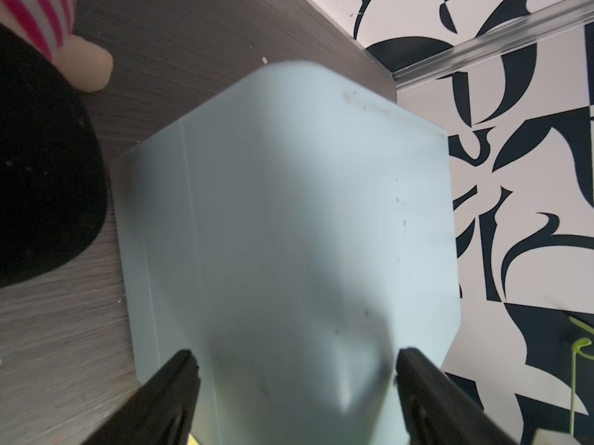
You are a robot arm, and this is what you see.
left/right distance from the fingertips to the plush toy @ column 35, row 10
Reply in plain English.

Roughly 4.1 in to the left for the plush toy @ column 35, row 10.

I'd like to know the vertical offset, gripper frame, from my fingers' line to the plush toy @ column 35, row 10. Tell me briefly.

Estimate: 4.3 in up.

